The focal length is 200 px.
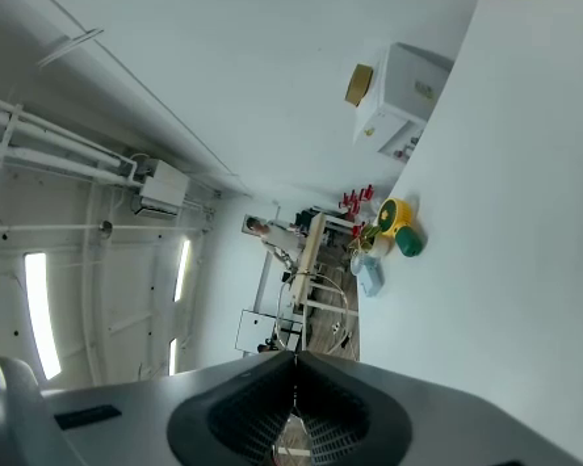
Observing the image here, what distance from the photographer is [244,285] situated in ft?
16.248

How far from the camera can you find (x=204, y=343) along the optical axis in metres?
4.780

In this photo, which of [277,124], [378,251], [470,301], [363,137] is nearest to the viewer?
[470,301]

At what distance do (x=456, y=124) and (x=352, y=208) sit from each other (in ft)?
5.167

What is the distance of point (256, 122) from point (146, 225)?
2853 mm

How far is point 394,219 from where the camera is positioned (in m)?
0.355

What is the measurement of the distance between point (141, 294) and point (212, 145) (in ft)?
10.664

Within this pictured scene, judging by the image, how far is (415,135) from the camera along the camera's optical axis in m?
0.559

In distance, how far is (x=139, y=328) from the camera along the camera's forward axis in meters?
3.321

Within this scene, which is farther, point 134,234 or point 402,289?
point 134,234

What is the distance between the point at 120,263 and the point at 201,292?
2520 mm

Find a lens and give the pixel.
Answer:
[292, 444]

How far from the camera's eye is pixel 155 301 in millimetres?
3838

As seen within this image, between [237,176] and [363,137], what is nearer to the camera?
[363,137]

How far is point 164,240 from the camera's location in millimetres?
3819

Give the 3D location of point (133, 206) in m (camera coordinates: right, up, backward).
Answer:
(-2.143, 0.398, -2.326)

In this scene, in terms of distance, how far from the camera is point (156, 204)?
2632 millimetres

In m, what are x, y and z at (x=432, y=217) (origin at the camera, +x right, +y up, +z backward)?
(0.235, 0.031, -0.292)
